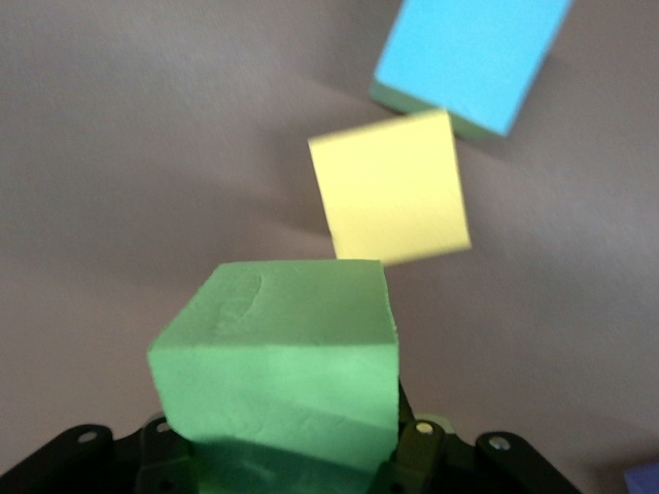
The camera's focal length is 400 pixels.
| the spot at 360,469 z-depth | 10.3 cm |
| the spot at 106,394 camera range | 27.8 cm |
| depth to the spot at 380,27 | 21.6 cm |
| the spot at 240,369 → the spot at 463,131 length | 16.8 cm |
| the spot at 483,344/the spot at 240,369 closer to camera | the spot at 240,369 |
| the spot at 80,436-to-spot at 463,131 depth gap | 10.0 cm |
